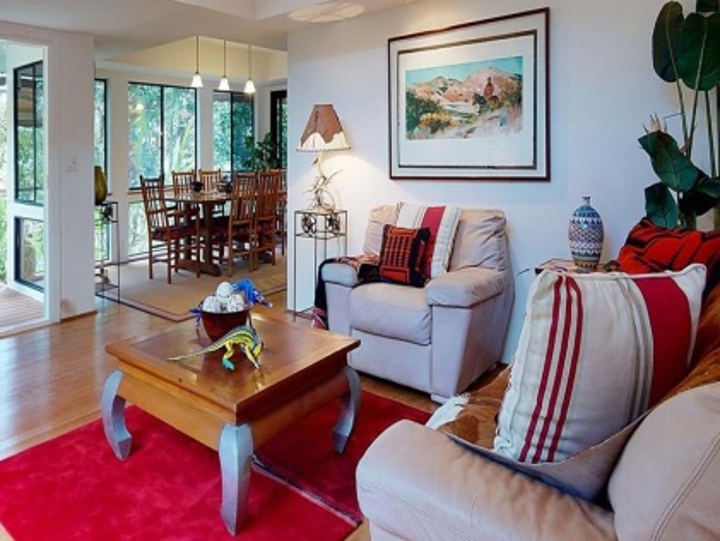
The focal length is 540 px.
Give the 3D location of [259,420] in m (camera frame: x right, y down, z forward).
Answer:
(-0.39, 0.53, 2.03)

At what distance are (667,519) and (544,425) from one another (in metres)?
0.28

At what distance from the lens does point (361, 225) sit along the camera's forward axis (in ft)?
14.4

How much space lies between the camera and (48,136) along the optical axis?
382cm

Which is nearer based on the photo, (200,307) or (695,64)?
(200,307)

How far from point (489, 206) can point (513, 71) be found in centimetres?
86

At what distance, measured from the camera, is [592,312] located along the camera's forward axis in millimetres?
1237

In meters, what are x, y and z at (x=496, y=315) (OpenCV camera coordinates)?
(0.74, 0.23, 3.58)

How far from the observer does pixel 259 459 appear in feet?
8.29

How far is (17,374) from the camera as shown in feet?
10.2

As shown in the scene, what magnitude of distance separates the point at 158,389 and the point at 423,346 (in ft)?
5.12

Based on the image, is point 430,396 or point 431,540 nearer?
point 431,540

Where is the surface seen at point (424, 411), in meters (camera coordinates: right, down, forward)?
(0.28, 0.72, 3.18)

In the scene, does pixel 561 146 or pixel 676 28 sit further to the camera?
pixel 561 146

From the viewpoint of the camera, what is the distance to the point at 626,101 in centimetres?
332

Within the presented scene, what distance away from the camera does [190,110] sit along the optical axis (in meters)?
7.13

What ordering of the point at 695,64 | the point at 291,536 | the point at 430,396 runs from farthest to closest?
1. the point at 430,396
2. the point at 695,64
3. the point at 291,536

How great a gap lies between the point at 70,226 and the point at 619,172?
12.8 ft

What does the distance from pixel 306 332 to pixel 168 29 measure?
9.79 feet

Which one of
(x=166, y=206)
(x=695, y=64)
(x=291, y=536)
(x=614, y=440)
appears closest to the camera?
(x=614, y=440)

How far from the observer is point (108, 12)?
3337 millimetres

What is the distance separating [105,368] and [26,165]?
7.35 ft

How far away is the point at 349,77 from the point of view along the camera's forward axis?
4231mm
